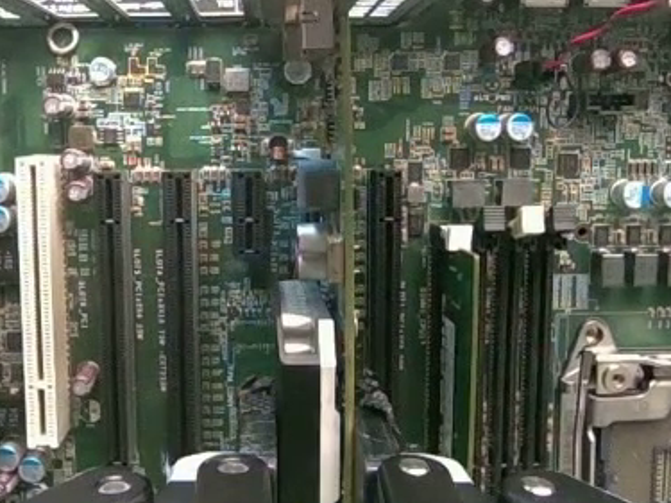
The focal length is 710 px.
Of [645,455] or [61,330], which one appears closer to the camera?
[61,330]

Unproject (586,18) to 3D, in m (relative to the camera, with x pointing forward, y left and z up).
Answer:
(0.209, -0.074, 0.069)

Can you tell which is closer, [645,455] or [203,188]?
[203,188]

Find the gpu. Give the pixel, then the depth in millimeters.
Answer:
(312, 419), 131 millimeters

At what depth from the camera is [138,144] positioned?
20.5 cm

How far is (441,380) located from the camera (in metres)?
0.223

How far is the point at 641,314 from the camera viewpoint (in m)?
0.231

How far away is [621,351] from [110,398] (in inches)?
6.32

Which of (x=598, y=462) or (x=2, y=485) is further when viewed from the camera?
(x=598, y=462)

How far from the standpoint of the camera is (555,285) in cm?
22.7

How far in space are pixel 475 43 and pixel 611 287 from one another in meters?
0.087

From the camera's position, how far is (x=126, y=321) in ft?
0.699

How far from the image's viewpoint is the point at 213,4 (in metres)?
0.195

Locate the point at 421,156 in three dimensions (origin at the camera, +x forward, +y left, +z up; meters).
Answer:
(0.216, -0.026, 0.029)

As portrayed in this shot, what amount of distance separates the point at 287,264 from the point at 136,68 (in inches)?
2.92

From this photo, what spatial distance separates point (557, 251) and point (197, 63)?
0.407 feet

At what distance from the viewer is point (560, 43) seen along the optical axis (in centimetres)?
21.2

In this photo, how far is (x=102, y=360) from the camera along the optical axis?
0.215m
